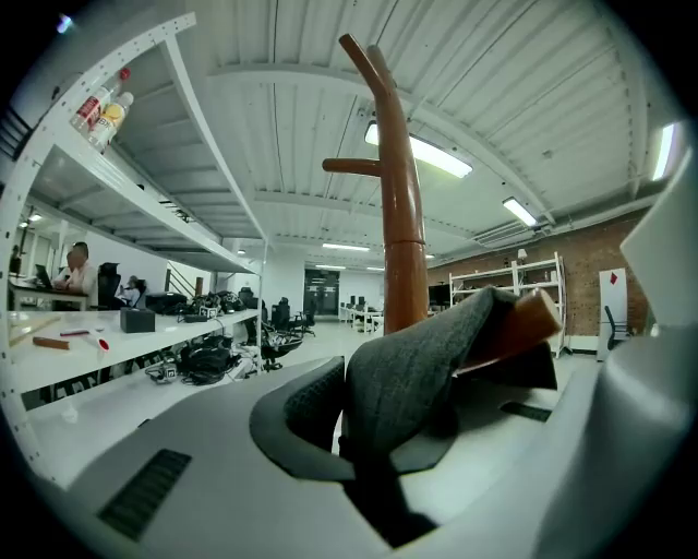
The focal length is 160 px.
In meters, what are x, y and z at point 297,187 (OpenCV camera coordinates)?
(-0.814, -1.439, 2.351)

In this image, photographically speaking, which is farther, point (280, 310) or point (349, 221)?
point (280, 310)

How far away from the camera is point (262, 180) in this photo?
6.932 ft

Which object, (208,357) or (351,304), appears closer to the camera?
(208,357)

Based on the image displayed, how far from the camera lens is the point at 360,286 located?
496.3 cm

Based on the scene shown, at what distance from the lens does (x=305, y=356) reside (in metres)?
3.014

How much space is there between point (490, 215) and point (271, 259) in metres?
5.582

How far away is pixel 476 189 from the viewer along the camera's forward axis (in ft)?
6.507

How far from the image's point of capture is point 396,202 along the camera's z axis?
0.359ft

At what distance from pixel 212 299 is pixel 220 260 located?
0.282m

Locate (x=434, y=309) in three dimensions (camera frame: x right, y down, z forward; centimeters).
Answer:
(288.2, 105.7, 511.0)

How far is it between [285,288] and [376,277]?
2.803 m

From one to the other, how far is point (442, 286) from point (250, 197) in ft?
18.130

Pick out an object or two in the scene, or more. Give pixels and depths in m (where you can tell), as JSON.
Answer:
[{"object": "coat rack", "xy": [405, 229], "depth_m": 0.106}, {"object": "short wooden peg", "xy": [538, 319]}]

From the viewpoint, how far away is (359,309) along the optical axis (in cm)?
475.9

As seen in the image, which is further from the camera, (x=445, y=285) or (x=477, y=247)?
(x=445, y=285)

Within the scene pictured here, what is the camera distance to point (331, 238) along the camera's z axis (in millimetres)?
4491

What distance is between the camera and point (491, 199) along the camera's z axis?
2.113 m
